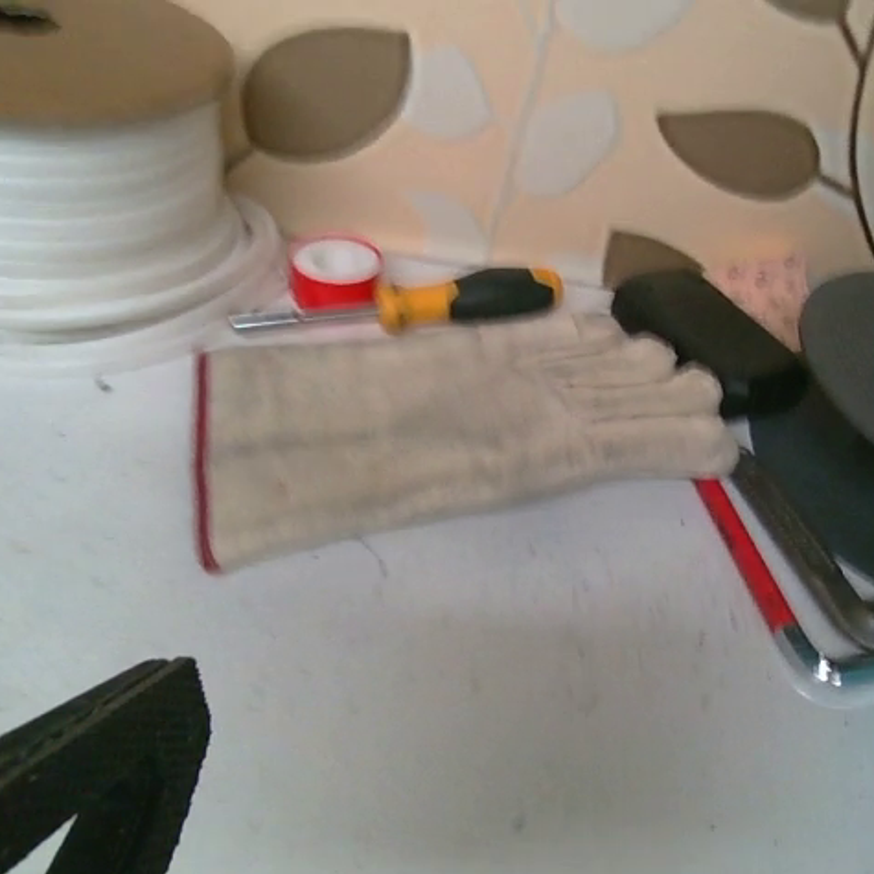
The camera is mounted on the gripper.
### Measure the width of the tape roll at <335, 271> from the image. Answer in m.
0.048 metres

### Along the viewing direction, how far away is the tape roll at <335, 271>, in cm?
Maybe 39.3 centimetres.

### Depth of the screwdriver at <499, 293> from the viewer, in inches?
I'd estimate 15.6 inches.

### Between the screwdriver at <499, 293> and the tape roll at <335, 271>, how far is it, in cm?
Looks like 9.1 centimetres.

